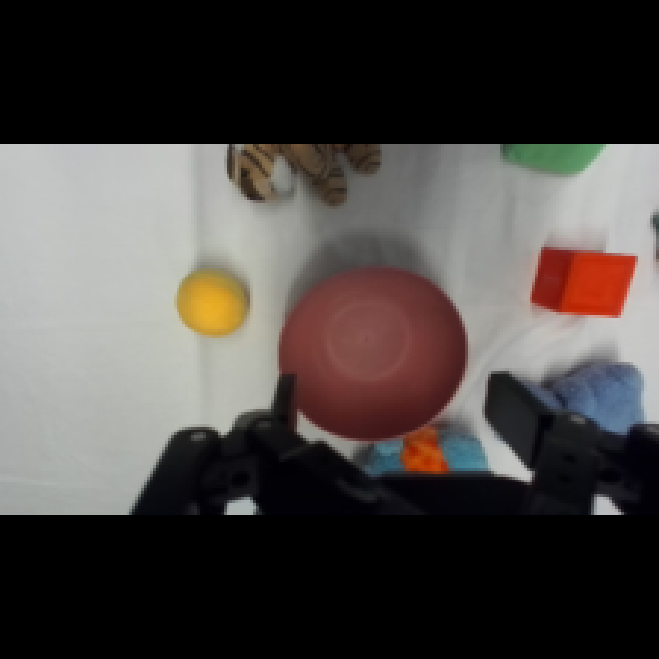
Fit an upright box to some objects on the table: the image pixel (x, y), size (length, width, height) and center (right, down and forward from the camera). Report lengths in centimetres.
- red block: [569, 280]; [6.4, 5.5, 5.0]; [23.8, -4.7, 34.3] cm
- yellow ball: [213, 304]; [6.0, 5.6, 6.0]; [-10.7, -3.0, 34.9] cm
- red bowl: [375, 354]; [17.0, 16.8, 5.1]; [4.4, 2.3, 36.5] cm

